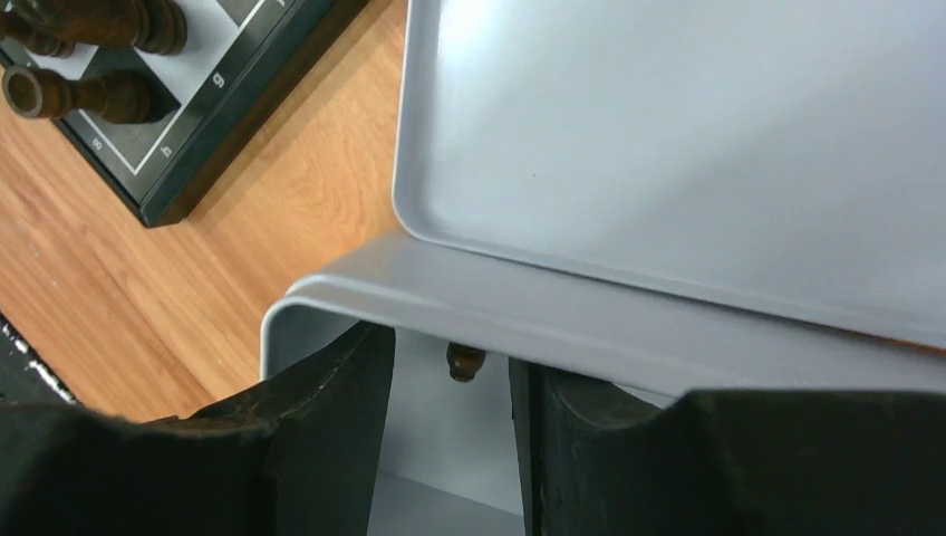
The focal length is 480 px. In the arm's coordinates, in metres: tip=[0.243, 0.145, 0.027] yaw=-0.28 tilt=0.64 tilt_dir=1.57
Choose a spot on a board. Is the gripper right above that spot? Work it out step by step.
Board: pixel (258, 39)
Spot straight below the gripper: (459, 308)
Error right in the image ≈ -0.053 m
Error up in the image ≈ 0.085 m
Image right, in the arm's axes = (cos(yaw), sin(yaw)) = (cos(-0.28), sin(-0.28)) = (0.961, -0.276)
Image up, in the arm's axes = (-sin(yaw), cos(yaw)) = (0.276, 0.961)
Move = error right × image right + error up × image up = -0.053 × (0.961, -0.276) + 0.085 × (0.276, 0.961) = (-0.027, 0.096) m
New position = tip + move = (0.243, 0.145) + (-0.027, 0.096) = (0.216, 0.241) m
Distance to move = √((-0.027)² + 0.096²) = 0.100 m
Lined up (within 0.02 m)? 0.100 ≥ 0.02, so no
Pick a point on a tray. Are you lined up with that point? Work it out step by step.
Tray: pixel (678, 147)
Spot straight below the gripper: (459, 308)
Error right in the image ≈ 0.064 m
Error up in the image ≈ 0.053 m
Image right, in the arm's axes = (cos(yaw), sin(yaw)) = (cos(-0.28), sin(-0.28)) = (0.961, -0.276)
Image up, in the arm's axes = (-sin(yaw), cos(yaw)) = (0.276, 0.961)
Move = error right × image right + error up × image up = 0.064 × (0.961, -0.276) + 0.053 × (0.276, 0.961) = (0.076, 0.033) m
New position = tip + move = (0.243, 0.145) + (0.076, 0.033) = (0.319, 0.178) m
Distance to move = √(0.076² + 0.033²) = 0.083 m
Lined up (within 0.02 m)? 0.083 ≥ 0.02, so no
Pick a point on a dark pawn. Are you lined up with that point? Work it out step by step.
Dark pawn: pixel (143, 25)
Spot straight below the gripper: (459, 308)
Error right in the image ≈ -0.081 m
Error up in the image ≈ 0.088 m
Image right, in the arm's axes = (cos(yaw), sin(yaw)) = (cos(-0.28), sin(-0.28)) = (0.961, -0.276)
Image up, in the arm's axes = (-sin(yaw), cos(yaw)) = (0.276, 0.961)
Move = error right × image right + error up × image up = -0.081 × (0.961, -0.276) + 0.088 × (0.276, 0.961) = (-0.054, 0.107) m
New position = tip + move = (0.243, 0.145) + (-0.054, 0.107) = (0.189, 0.252) m
Distance to move = √((-0.054)² + 0.107²) = 0.120 m
Lined up (within 0.02 m)? 0.120 ≥ 0.02, so no
